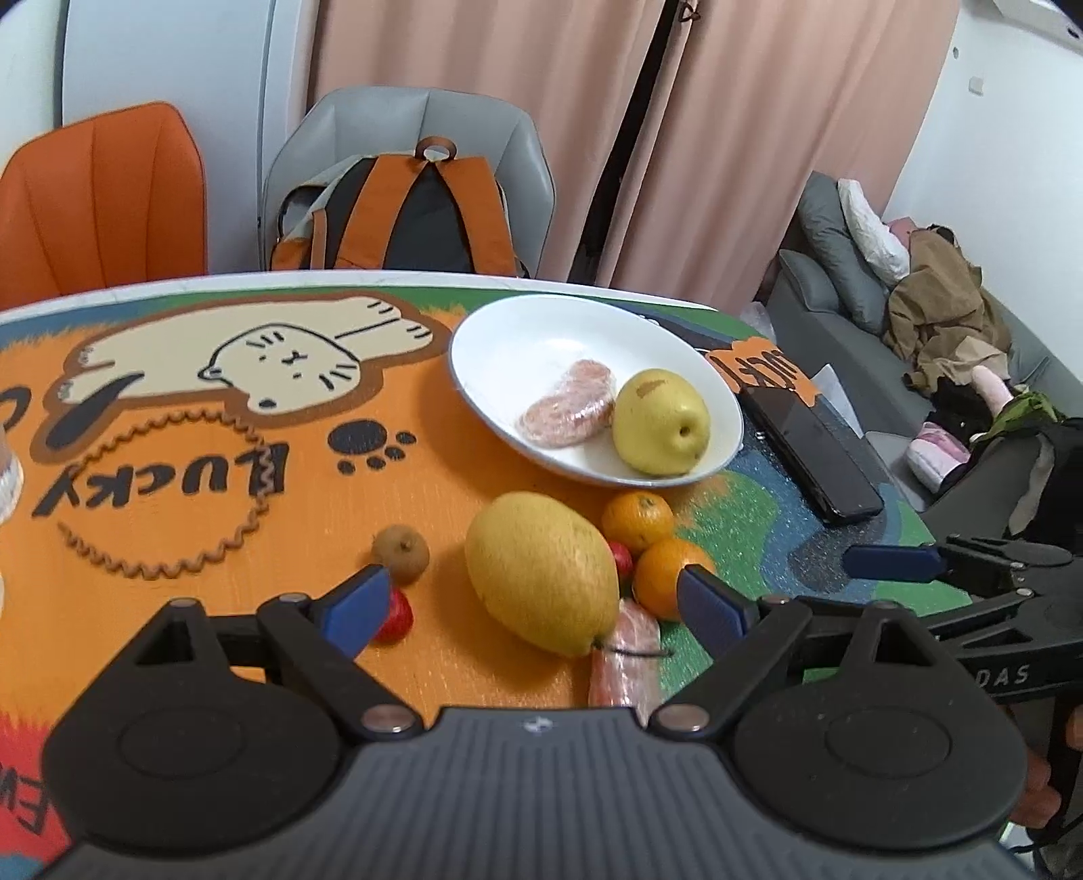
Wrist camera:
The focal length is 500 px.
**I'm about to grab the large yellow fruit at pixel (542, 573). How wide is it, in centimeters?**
7.5 centimeters

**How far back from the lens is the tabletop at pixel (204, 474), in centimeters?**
24.7 centimeters

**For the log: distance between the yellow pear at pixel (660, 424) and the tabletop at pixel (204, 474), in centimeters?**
26.7 centimeters

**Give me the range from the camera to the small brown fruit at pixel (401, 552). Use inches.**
8.7 inches

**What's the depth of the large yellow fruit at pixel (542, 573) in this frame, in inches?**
7.7 inches

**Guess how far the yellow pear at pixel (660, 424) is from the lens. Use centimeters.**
27.7 centimeters

